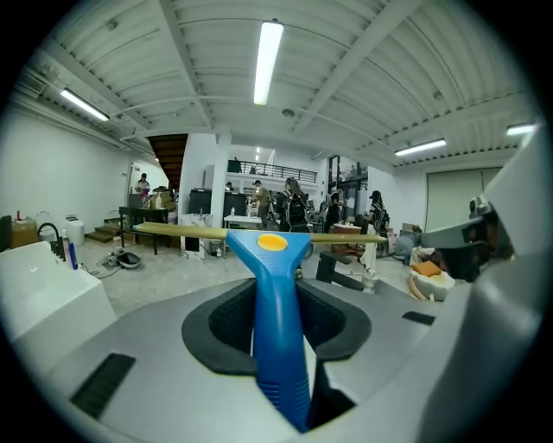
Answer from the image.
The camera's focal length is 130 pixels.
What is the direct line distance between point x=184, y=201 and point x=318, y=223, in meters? 3.349
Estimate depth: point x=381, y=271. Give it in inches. 83.8
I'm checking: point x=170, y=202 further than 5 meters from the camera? No
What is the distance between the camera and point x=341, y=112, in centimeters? 178.6
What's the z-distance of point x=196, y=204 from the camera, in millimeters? 2606
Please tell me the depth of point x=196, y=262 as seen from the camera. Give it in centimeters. 197.2
